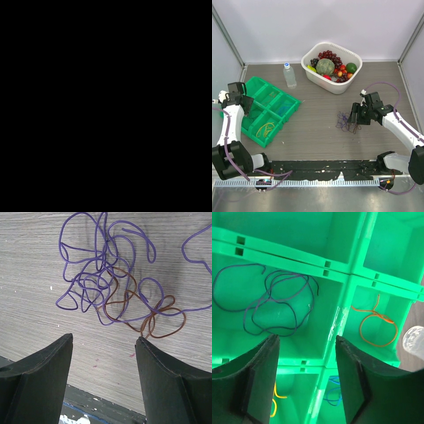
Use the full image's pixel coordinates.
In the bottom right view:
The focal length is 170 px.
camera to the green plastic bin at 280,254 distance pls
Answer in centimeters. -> About 16.6 centimeters
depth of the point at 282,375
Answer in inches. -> About 11.7 inches
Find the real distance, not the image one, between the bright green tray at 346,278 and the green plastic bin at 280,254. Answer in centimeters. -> About 7.8 centimeters
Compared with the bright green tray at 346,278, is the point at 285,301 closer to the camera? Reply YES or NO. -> NO
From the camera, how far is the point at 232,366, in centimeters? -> About 8.0 centimeters
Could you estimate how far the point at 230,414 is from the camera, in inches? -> About 2.4 inches
